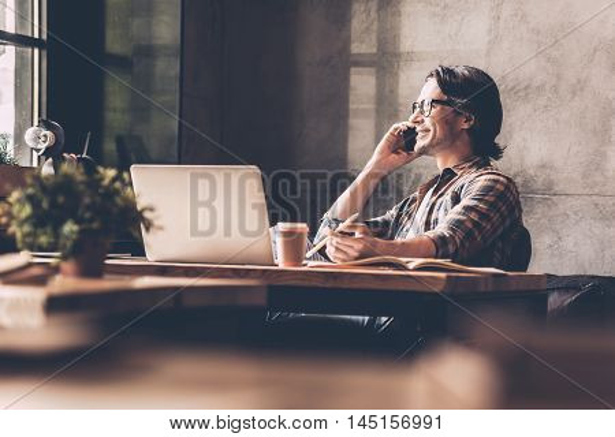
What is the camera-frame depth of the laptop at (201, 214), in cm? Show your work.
Edge pixels: (137, 204), (266, 204)
True size across the line of sight ≈ 31.2 cm
Apparent size = 266 - 137 = 129 px
Focal length ≈ 1530 px
Distance = focal length * true size / apparent size = 1530 * 31.2 / 129 = 370.0 cm
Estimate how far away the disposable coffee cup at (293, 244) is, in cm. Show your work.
Edge pixels: (291, 222), (291, 266)
True size across the line of sight ≈ 11.0 cm
Apparent size = 266 - 222 = 44 px
Distance = focal length * true size / apparent size = 1530 * 11.0 / 44 = 382.5 cm
